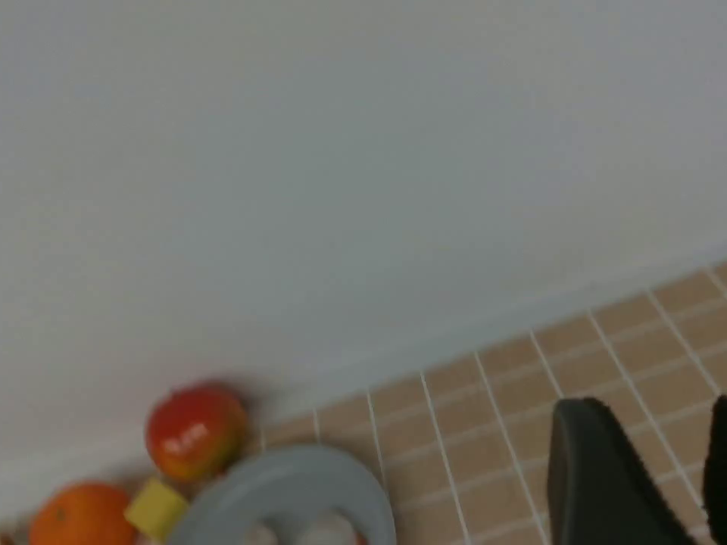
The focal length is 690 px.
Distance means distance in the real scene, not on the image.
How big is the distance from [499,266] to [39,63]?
1.109 ft

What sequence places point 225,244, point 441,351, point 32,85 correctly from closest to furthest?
point 32,85
point 225,244
point 441,351

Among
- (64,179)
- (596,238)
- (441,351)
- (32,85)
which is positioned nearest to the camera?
(32,85)

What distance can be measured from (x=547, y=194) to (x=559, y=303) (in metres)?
0.11

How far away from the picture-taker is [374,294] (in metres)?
0.54

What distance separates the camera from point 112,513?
0.53 metres

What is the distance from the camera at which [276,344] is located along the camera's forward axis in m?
0.57

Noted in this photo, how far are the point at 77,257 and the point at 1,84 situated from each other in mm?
130

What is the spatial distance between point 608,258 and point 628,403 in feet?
0.40

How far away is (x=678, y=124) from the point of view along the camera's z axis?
1.521ft

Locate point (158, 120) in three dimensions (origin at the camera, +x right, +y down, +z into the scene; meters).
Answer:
(-0.121, -0.090, 0.412)

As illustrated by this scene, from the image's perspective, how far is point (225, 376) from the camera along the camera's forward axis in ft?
1.92

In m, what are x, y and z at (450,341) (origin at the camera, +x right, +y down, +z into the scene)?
(0.073, 0.058, 0.573)

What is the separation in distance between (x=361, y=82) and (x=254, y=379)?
0.953ft

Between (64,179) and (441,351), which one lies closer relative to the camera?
(64,179)

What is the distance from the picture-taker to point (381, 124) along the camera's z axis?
1.419 ft

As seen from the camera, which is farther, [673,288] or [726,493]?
[673,288]

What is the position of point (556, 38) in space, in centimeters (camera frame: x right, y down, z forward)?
(11.4, -13.9, 40.8)

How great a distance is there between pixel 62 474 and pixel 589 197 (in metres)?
0.51

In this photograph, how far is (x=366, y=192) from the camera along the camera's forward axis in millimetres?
468

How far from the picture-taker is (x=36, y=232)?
1.502 ft

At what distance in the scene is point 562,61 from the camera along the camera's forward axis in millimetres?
419

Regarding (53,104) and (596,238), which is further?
(596,238)
